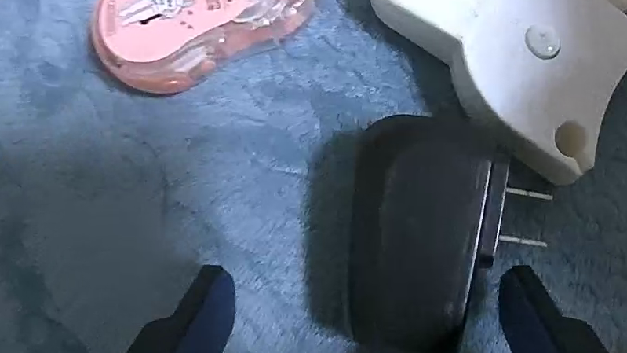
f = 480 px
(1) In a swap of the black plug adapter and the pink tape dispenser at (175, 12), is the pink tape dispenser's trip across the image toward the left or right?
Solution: right
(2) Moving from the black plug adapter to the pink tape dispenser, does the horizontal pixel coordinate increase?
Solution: no
